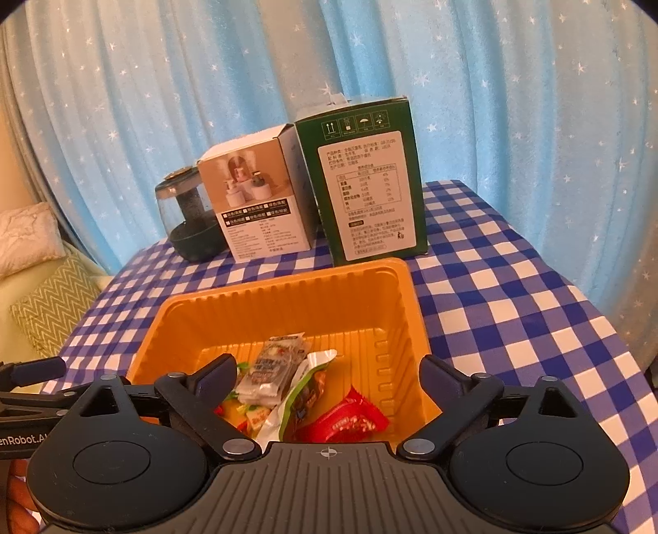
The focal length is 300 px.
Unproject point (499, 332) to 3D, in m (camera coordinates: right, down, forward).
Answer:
(0.169, 0.047, 0.269)

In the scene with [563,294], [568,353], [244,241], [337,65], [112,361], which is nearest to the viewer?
[568,353]

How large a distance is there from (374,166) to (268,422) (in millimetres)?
281

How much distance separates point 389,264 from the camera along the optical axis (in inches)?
11.07

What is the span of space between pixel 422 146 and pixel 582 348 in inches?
19.48

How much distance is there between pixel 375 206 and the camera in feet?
1.161

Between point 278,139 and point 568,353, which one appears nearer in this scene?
point 568,353

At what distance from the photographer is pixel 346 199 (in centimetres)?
34.8

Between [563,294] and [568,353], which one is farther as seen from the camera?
[563,294]

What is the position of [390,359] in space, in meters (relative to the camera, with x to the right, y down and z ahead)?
(0.058, 0.069, 0.275)

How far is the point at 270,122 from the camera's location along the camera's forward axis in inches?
27.22

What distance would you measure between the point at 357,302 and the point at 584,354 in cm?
24.1

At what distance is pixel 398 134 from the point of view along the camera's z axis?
0.996ft

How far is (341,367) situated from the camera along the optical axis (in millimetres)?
287

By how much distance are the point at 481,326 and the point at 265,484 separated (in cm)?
28.7

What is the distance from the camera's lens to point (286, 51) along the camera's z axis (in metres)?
0.455

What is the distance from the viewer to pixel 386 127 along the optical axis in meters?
0.299

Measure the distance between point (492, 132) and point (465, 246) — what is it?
14.67 inches

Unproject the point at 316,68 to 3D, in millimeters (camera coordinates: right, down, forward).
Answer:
(-22, -406, 476)

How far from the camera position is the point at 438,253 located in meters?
0.393

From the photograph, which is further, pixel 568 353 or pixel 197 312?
pixel 197 312

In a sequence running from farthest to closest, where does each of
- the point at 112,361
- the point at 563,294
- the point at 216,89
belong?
the point at 216,89 → the point at 112,361 → the point at 563,294

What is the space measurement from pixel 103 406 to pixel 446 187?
618 mm
